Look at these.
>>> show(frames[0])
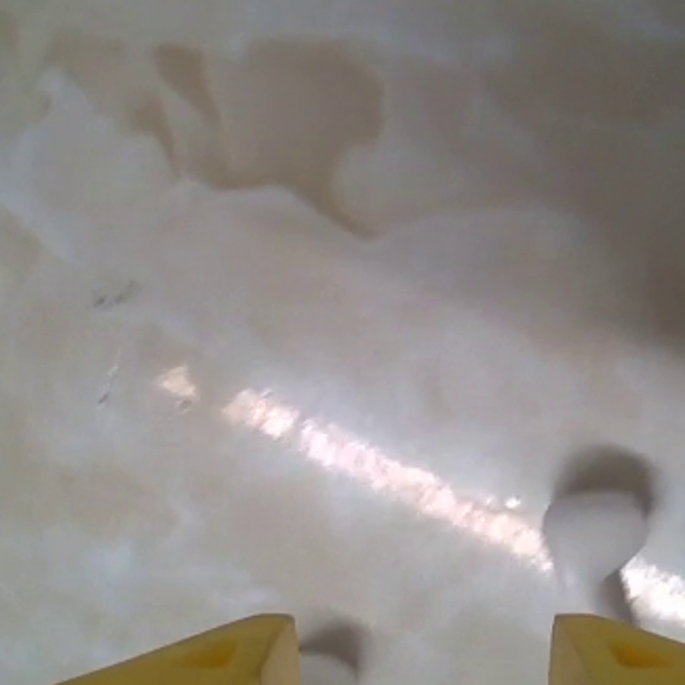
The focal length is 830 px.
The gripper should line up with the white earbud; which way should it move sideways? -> right
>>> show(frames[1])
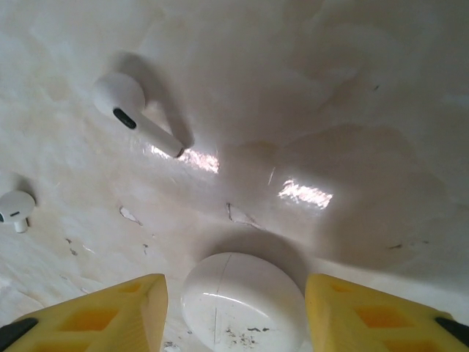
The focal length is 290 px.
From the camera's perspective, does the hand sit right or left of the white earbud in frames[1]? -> right
